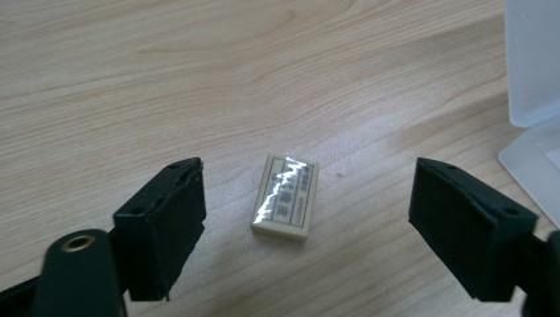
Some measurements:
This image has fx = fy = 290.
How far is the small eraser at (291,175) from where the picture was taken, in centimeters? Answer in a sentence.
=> The small eraser at (291,175) sits 11.7 centimeters from the camera.
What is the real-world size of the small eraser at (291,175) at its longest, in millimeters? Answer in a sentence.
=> Physically, the small eraser at (291,175) is about 33 millimeters in length.
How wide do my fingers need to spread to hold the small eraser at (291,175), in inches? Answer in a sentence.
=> A grasp on the small eraser at (291,175) requires a jaw opening of about 0.8 inches.
